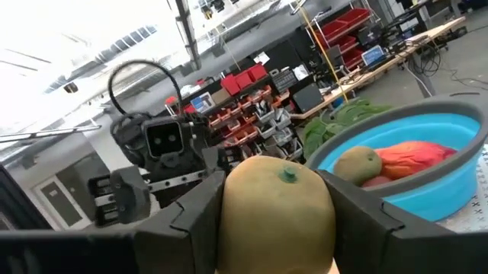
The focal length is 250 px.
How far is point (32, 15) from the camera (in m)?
2.366
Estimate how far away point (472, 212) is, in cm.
24.1
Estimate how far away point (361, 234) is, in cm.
6.9
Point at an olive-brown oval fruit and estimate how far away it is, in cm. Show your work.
Location: (278, 205)
Edge pixels: (221, 215), (335, 215)
Size in pixels = 335 − 221 = 114 px
Actual size ≈ 3.9 cm
Distance = focal length × actual size / size in pixels = 250 × 3.9 / 114 = 8.6 cm
